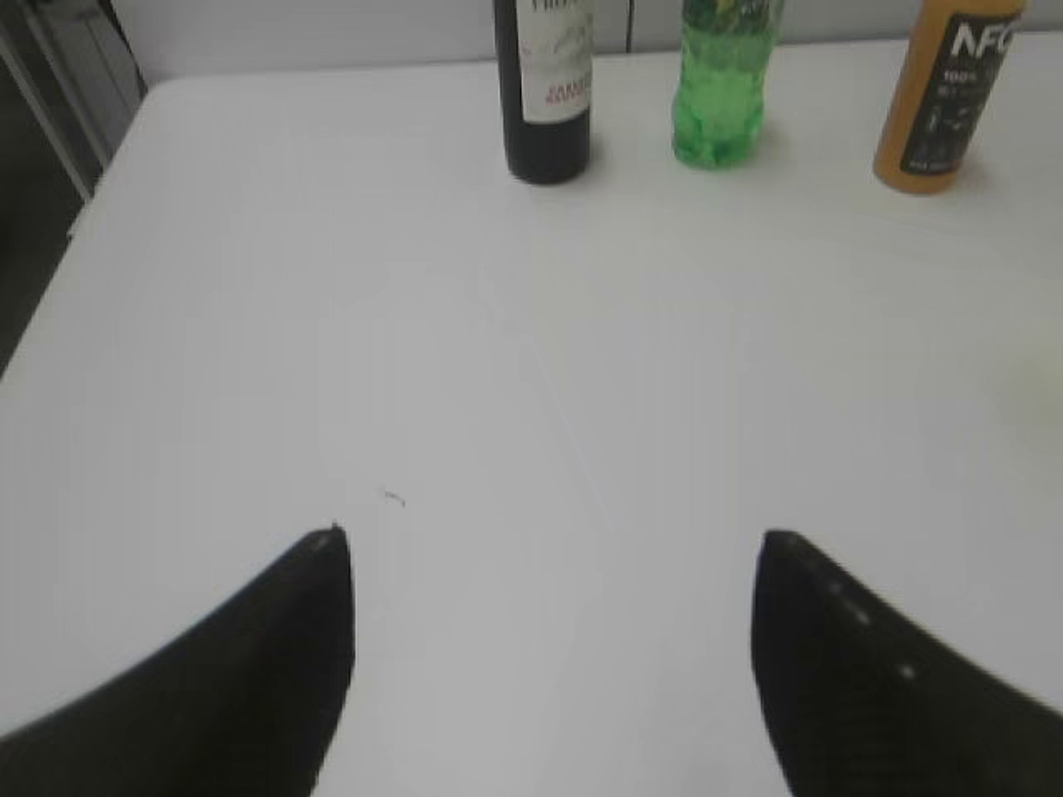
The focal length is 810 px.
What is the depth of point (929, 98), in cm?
45.2
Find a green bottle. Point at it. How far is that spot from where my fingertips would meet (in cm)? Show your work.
Where the fingertips would meet: at (550, 595), depth ≈ 12.0 cm
Green bottle: at (728, 34), depth ≈ 47.4 cm
Forward = object depth - fingertip depth = 47.4 - 12.0 = 35.4 cm
Right of the fingertips ≈ 10.9 cm
Down from the fingertips ≈ -23.0 cm
Straight-line distance = √(forward² + right² + down²) = √(35.4² + 10.9² + (-23.0)²) = 43.6 cm
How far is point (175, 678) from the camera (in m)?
0.080
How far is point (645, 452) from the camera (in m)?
0.399
